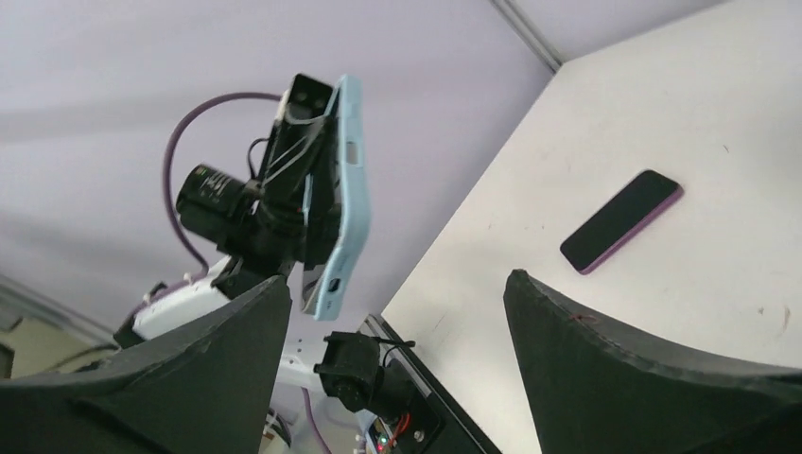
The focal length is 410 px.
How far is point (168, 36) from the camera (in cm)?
70.8
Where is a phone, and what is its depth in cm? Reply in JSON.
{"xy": [653, 191], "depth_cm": 47.5}
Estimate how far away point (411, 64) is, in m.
0.853
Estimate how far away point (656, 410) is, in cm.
6.2
